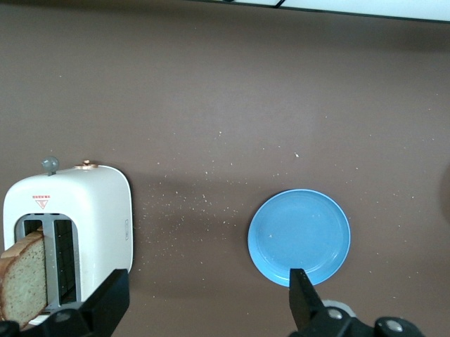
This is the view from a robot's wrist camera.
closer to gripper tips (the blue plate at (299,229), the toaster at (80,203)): the toaster
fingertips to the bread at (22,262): 31 cm
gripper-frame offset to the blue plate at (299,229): right: 15 cm; down: 9 cm; forward: 37 cm
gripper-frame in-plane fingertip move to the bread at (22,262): left: 25 cm; down: 7 cm
